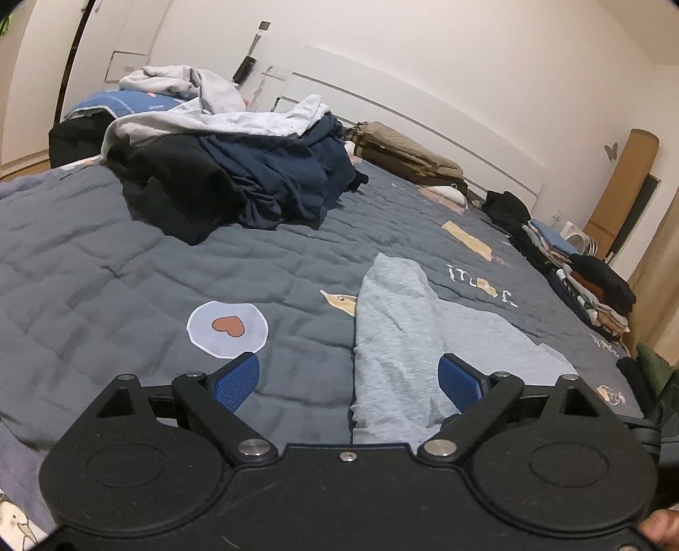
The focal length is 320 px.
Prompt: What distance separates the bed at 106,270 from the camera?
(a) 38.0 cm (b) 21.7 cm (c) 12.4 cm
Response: b

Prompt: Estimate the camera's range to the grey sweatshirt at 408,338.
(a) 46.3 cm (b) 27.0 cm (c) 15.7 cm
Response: b

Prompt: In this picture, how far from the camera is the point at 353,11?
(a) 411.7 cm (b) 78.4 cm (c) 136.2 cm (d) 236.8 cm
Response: c

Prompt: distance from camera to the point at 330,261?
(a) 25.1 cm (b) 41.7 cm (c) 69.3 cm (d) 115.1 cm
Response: b

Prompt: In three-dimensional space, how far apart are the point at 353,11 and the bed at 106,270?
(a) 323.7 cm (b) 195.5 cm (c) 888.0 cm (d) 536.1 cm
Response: b

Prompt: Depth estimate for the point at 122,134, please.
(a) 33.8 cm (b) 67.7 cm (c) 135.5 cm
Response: a

